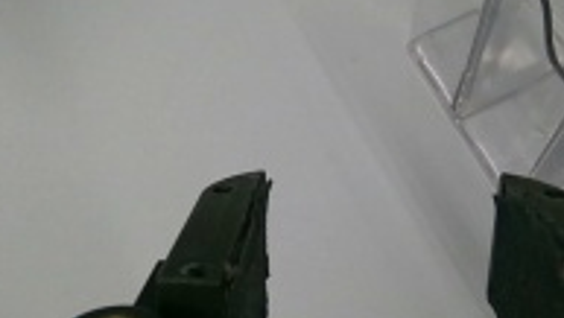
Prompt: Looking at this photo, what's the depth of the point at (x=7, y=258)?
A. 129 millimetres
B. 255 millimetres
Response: B

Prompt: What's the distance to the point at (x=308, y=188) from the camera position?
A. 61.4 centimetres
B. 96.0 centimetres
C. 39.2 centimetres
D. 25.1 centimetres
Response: D

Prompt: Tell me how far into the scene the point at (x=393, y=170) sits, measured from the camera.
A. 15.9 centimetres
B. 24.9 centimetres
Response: B

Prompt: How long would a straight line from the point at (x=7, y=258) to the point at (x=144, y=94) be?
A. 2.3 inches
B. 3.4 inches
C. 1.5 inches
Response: B

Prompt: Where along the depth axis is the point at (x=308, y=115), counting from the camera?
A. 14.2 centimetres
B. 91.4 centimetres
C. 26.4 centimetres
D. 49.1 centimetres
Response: C

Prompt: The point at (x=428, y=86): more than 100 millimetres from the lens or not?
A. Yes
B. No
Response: A

